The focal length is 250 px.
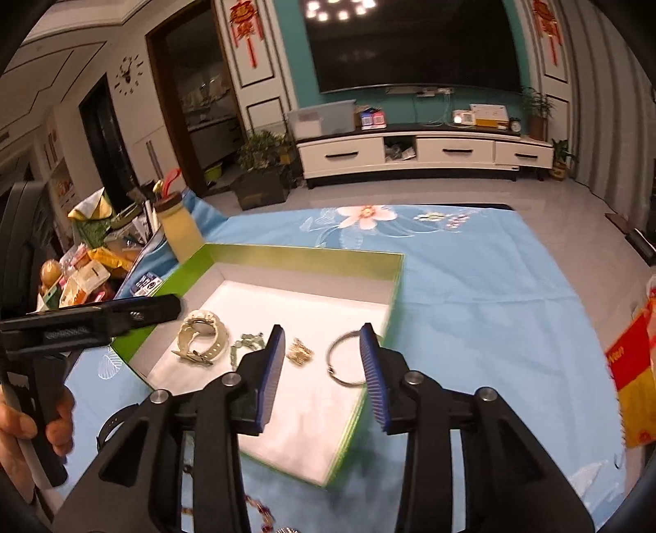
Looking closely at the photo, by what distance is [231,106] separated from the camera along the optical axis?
319.6cm

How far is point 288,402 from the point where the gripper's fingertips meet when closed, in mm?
121

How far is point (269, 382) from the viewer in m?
0.085

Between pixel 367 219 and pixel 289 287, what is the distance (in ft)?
0.685

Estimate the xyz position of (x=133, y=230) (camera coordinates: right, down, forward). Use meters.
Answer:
(-0.470, -0.089, 0.486)

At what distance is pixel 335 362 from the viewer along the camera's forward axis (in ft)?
0.762

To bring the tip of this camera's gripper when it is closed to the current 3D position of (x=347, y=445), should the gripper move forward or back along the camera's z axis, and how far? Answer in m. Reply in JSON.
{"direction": "back", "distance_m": 0.018}

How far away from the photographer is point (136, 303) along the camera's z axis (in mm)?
121

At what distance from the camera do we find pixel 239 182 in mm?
1729

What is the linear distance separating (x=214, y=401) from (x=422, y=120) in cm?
213.4

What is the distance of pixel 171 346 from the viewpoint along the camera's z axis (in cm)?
28.3

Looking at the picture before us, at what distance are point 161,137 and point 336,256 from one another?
2827 millimetres

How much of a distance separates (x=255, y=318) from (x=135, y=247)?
0.371 metres

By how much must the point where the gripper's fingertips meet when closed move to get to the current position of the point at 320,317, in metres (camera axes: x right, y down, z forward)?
(-0.005, 0.021, 0.155)

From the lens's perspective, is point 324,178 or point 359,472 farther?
point 324,178

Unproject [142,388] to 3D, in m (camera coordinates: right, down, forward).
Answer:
(-0.234, 0.156, 0.233)

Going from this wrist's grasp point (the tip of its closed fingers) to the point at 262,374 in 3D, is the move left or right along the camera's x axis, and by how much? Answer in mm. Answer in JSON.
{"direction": "left", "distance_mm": 23}

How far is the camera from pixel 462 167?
4.990 feet

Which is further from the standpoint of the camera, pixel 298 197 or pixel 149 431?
pixel 298 197

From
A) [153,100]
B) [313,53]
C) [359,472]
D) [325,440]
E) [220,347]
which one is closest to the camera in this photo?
[359,472]

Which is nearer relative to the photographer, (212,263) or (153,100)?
(212,263)

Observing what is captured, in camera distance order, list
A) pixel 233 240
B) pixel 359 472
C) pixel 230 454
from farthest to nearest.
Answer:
1. pixel 233 240
2. pixel 359 472
3. pixel 230 454

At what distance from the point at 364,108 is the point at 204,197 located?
190.4 cm

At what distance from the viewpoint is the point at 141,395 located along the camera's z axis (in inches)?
8.79

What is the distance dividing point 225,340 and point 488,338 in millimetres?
289

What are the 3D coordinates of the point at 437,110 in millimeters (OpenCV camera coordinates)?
(880, -1214, 1547)

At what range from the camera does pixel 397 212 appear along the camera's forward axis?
1.457ft
